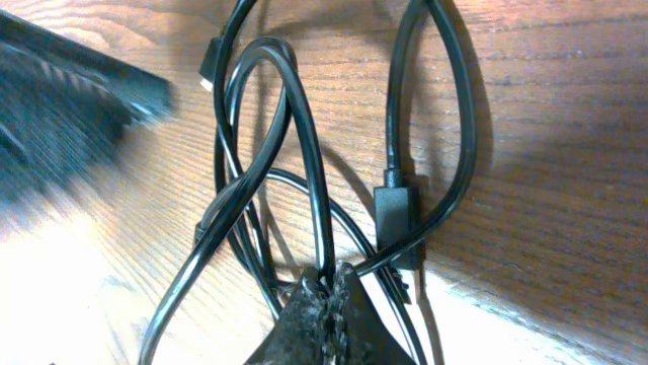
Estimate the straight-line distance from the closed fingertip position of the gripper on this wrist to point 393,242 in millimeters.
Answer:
30

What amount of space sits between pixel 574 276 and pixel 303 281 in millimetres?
70

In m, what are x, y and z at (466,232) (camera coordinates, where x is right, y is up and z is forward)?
(0.045, -0.016, 0.100)

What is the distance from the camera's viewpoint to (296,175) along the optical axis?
0.14 metres

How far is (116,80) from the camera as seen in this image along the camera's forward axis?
5.31 inches

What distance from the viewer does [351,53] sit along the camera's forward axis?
12.2 cm

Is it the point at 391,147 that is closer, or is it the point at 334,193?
the point at 391,147

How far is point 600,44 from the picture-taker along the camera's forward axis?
79 mm

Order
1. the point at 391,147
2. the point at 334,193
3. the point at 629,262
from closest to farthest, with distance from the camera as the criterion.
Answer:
1. the point at 629,262
2. the point at 391,147
3. the point at 334,193

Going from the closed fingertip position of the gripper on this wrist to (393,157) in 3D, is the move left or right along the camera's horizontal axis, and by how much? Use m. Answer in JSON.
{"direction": "right", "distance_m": 0.024}

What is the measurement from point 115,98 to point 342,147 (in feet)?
0.33

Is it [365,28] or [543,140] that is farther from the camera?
[365,28]

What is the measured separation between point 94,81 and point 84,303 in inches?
11.48

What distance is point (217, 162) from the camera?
0.538 feet

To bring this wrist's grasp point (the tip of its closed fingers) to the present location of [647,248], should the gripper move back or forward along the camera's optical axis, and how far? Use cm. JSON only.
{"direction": "back", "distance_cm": 1.9}

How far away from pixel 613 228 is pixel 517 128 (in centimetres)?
3.3

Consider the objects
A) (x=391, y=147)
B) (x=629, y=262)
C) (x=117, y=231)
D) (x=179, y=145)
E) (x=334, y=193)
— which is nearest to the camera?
(x=629, y=262)

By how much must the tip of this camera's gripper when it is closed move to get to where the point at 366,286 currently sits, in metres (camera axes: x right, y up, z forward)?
(0.017, -0.004, 0.025)

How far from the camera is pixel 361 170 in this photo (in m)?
0.12

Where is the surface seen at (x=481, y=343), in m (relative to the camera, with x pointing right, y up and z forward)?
(0.049, -0.049, 0.099)

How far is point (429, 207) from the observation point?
4.21 inches

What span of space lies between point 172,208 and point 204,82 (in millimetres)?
83

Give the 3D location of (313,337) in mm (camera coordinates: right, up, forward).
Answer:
(-1, -28, 59)

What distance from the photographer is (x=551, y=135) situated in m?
0.09

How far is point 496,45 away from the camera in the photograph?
0.09 m

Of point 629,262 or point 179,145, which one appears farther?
point 179,145

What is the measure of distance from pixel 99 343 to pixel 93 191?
5.67 inches
